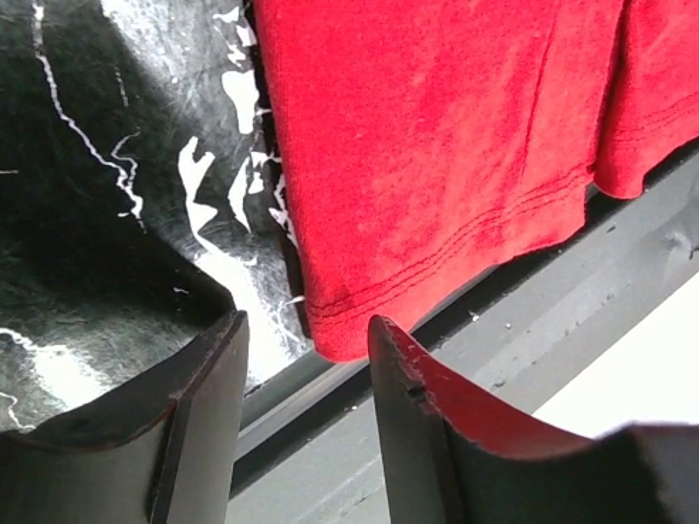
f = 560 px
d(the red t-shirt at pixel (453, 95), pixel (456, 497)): 0.107 meters.
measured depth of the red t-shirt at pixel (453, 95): 0.146 meters.
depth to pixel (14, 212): 0.100 meters.
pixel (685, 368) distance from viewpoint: 0.501 meters.
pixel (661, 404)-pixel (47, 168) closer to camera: Pixel (47, 168).
